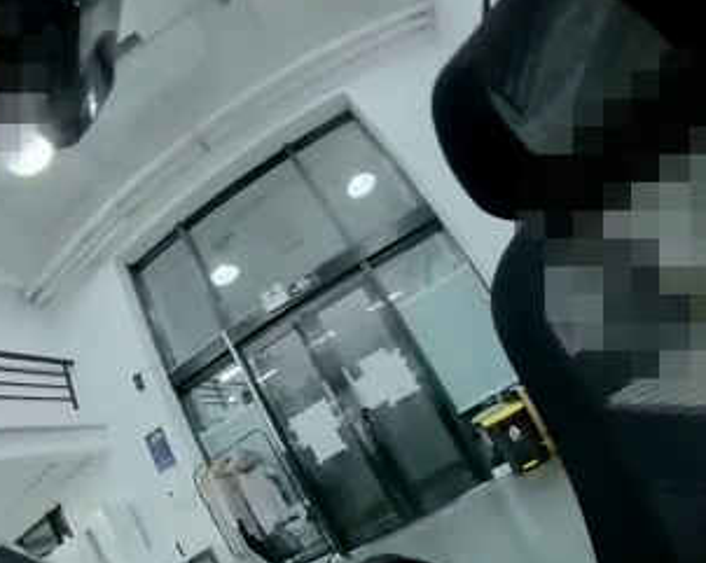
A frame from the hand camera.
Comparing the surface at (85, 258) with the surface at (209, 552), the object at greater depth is the surface at (85, 258).
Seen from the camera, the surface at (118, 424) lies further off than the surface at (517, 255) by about 3.04 m.
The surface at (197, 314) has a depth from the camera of 3.95 m.
